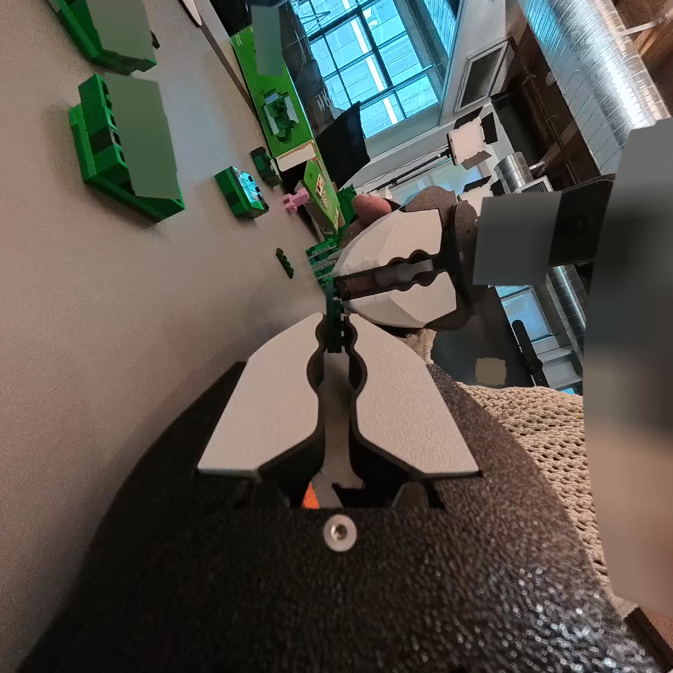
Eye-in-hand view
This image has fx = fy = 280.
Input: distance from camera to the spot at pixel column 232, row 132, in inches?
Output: It's 12.3 in away.
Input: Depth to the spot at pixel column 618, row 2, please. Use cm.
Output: Approximately 236.9 cm.
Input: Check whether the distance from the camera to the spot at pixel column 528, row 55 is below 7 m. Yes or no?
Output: Yes
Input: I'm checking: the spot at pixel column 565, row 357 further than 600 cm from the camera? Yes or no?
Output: No
